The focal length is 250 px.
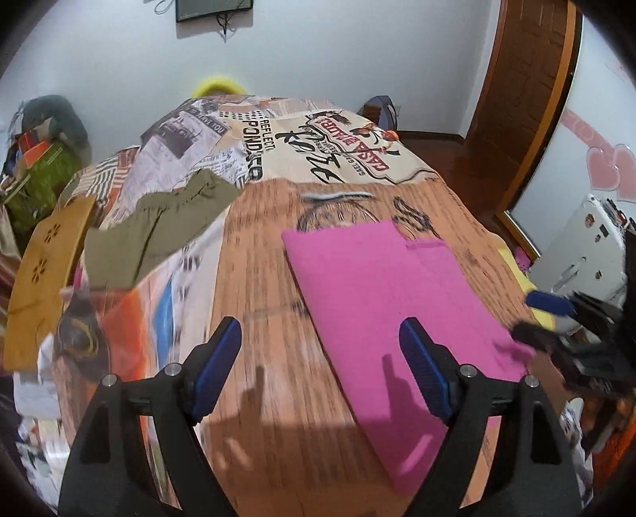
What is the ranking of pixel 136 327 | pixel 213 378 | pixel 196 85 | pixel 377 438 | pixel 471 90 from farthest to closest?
pixel 471 90, pixel 196 85, pixel 136 327, pixel 377 438, pixel 213 378

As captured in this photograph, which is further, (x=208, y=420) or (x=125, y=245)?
(x=125, y=245)

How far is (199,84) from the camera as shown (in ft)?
3.20

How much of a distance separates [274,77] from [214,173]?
110.7cm

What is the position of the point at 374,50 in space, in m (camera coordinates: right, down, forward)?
(0.352, -1.310, 1.114)

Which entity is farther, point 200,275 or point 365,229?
point 365,229

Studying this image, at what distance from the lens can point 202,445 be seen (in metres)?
0.12

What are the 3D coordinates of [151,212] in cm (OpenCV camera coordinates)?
(-30.9, -8.0, 36.6)

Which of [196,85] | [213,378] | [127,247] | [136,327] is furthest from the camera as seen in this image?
[196,85]

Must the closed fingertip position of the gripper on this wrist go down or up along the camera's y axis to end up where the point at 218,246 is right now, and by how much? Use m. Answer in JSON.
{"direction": "up", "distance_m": 0.046}

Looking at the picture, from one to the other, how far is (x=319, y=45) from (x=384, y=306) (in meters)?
1.51

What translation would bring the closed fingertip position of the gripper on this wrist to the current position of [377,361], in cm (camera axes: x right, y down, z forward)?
(4.2, 4.1, 3.0)

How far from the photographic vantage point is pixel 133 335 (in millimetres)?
229

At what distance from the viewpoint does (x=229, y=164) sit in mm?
474

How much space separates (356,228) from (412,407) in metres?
0.20

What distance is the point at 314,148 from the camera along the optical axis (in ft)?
1.58

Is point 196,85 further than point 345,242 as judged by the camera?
Yes

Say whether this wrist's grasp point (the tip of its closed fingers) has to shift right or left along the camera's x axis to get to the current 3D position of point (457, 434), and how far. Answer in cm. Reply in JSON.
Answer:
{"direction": "right", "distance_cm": 3.7}

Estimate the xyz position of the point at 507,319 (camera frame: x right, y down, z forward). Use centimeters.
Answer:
(23.5, 8.0, 22.9)

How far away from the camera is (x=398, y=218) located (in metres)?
0.36

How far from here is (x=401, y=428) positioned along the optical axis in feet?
0.41

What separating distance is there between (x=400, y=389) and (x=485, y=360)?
0.09 meters

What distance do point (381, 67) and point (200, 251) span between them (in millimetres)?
1674

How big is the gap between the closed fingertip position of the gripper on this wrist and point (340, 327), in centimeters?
5.8

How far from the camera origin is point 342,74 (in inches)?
47.90

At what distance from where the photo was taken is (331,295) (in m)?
0.20

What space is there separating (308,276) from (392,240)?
0.11 m
